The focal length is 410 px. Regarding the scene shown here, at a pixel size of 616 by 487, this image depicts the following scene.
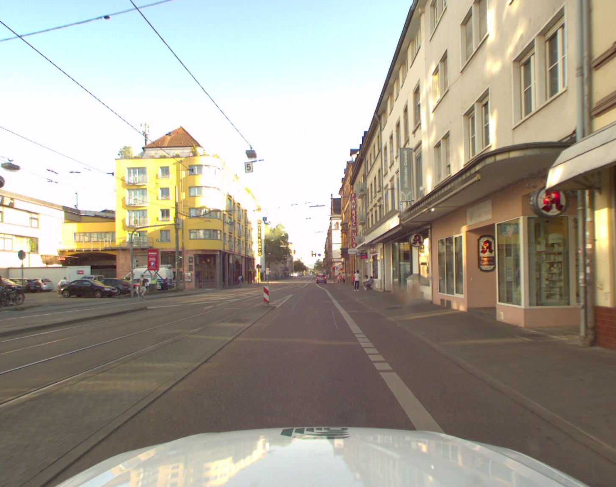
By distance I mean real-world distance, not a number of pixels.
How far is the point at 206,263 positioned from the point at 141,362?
54.2 metres

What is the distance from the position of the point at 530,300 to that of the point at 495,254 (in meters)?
2.06

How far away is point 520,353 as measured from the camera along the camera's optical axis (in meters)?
7.01

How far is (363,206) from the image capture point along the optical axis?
43.7 m

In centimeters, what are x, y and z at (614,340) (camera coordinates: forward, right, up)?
(675, 514, -161)

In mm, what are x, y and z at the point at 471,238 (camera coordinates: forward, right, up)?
(13741, 5481, 118)

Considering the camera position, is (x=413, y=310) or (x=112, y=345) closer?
(x=112, y=345)

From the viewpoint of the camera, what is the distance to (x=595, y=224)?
24.2 ft

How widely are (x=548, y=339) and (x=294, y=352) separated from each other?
5.07 metres

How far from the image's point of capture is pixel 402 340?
9111mm

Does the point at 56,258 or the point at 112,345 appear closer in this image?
the point at 112,345

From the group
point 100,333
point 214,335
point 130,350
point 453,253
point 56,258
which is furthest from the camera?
point 56,258

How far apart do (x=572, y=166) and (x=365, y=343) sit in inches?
196

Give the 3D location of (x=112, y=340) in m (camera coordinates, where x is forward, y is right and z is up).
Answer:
(10.37, -4.99, -2.48)

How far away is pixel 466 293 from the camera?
13.6 metres

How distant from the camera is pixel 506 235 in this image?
10840mm

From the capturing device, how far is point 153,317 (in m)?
16.3

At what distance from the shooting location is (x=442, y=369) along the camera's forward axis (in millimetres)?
6325

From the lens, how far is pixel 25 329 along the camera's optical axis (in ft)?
40.9

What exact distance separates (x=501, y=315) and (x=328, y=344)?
5271mm

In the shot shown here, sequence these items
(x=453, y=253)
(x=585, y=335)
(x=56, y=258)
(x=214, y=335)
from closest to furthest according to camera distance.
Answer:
1. (x=585, y=335)
2. (x=214, y=335)
3. (x=453, y=253)
4. (x=56, y=258)

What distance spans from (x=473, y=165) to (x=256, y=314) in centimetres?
965
